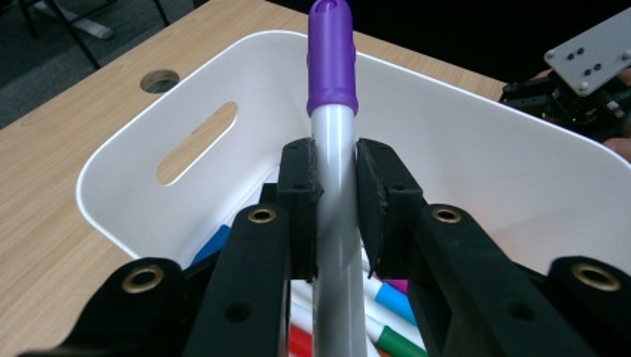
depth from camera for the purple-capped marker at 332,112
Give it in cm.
11.6cm.
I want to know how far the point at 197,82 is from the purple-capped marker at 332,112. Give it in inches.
4.9in.
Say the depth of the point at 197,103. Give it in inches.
8.3in.
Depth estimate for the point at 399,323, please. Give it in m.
0.234m.
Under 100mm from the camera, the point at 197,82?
No.
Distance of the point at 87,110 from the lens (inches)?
15.1in.
